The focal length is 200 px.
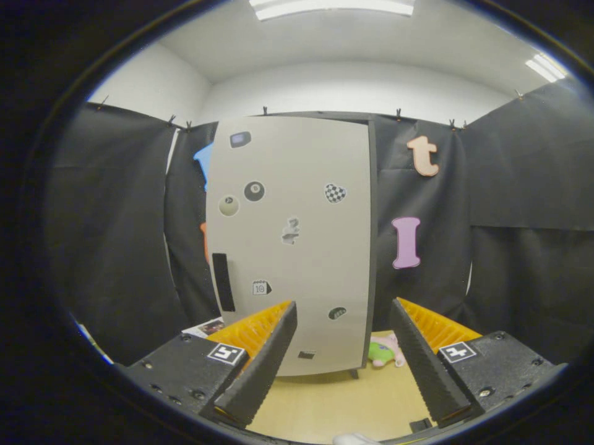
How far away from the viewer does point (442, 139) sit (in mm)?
907

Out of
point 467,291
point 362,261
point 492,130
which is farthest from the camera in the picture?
point 467,291

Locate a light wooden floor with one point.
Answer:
[325, 402]

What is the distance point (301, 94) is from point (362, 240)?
1.274 meters

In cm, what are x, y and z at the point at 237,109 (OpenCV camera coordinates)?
(-46.2, -89.4, 116.4)

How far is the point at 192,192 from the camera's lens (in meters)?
1.036

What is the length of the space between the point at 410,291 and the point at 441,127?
118.4 cm

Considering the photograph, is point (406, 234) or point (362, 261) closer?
point (362, 261)

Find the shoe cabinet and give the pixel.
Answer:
(291, 247)

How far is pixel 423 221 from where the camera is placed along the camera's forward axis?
3.027 ft

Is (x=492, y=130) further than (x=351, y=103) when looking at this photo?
No

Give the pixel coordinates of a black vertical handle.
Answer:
(223,282)

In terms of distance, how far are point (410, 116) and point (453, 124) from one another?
0.974 feet

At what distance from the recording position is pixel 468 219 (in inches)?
33.35

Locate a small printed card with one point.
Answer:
(207, 326)

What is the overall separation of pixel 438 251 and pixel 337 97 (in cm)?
125.2

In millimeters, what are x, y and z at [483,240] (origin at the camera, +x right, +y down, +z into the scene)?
(964, 101, 726)

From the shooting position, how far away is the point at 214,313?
0.964 meters

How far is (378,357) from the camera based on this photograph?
530mm

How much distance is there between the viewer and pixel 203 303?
986 mm

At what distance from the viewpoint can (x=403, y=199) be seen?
95.5cm
